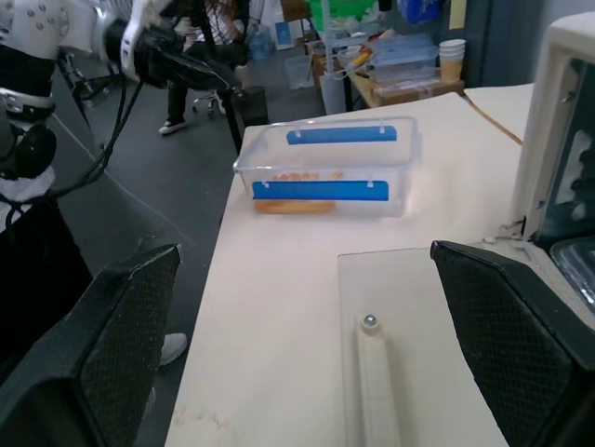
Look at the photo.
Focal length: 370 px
What distance is there between the surface at [318, 317] and the surface at [379, 207] (centimeters)? Return JSON. -> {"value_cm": 14.7}
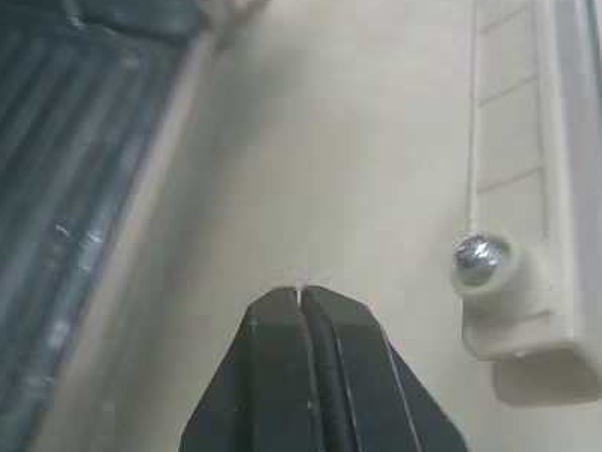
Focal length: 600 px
What distance is there between the surface at [522, 5] and the surface at [557, 198] (centimeters)? Return JSON. -> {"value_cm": 5.4}
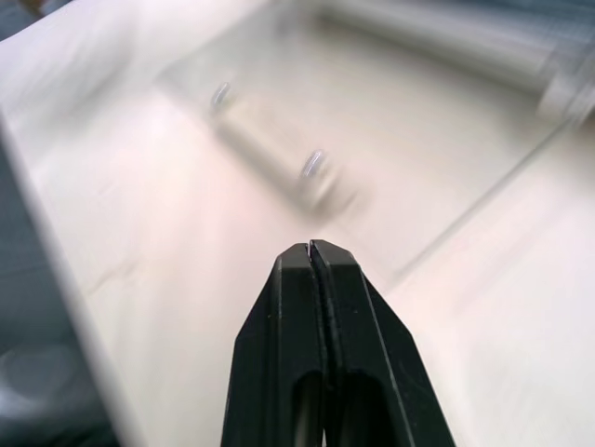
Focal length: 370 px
What distance is there between the surface at [559, 135] and the surface at [499, 191] (centimeters)? Return JSON. -> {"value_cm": 4.3}
